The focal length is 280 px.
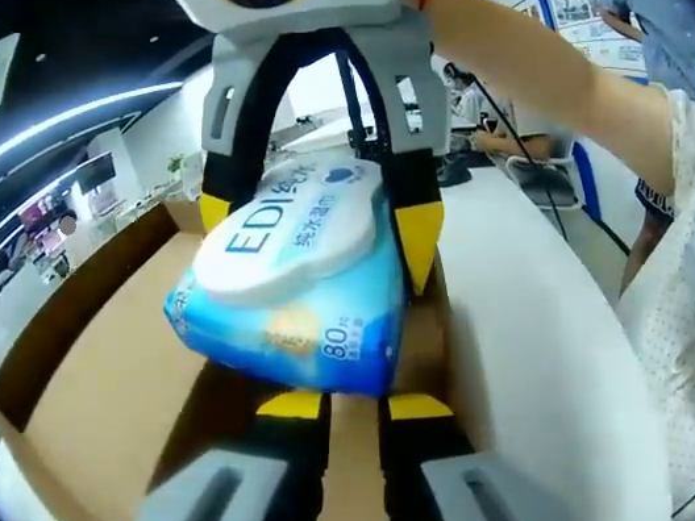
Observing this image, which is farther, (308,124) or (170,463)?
(308,124)

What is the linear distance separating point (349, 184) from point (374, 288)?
55 millimetres

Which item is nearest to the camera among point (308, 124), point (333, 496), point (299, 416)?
point (299, 416)

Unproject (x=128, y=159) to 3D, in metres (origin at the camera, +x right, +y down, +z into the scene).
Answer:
(-4.713, -2.216, 4.272)

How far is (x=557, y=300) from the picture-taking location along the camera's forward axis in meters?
0.224

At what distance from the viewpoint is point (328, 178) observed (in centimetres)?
13.2

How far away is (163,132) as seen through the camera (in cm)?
412.8

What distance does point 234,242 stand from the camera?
0.347 feet

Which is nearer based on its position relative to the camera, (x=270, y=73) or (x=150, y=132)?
(x=270, y=73)

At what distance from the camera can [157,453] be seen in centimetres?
9.8

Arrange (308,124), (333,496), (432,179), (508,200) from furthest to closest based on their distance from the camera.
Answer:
(308,124)
(508,200)
(333,496)
(432,179)

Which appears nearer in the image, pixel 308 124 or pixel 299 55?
pixel 299 55

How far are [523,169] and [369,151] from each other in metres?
0.727

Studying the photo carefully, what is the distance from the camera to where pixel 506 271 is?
0.927 ft

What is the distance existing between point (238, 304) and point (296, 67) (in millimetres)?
113

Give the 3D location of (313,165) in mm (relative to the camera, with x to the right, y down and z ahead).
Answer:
(-18, -53, 146)

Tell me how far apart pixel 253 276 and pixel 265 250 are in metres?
0.013

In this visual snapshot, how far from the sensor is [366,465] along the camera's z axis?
6.13 inches

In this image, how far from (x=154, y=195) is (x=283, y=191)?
371.1 cm

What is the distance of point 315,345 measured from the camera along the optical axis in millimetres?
85

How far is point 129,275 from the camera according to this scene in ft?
0.710

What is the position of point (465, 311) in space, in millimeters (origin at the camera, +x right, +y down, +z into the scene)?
(118, 50, 256)

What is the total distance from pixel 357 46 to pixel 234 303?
0.367ft
